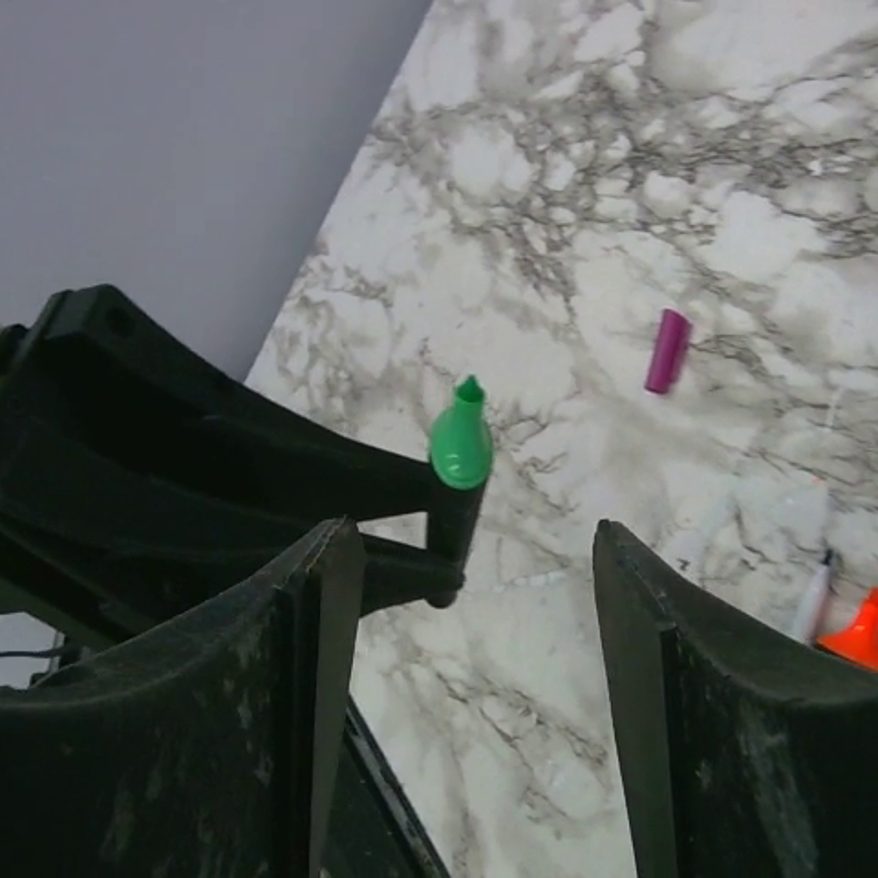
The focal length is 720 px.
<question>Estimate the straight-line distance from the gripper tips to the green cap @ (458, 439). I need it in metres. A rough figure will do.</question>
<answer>0.04</answer>
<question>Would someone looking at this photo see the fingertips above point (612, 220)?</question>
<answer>no</answer>
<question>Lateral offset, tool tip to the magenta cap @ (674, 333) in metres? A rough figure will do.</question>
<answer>0.09 to the right</answer>
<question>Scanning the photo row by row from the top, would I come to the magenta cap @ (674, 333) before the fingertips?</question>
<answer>yes</answer>
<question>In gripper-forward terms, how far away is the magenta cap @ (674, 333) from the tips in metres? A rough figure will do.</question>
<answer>0.19</answer>
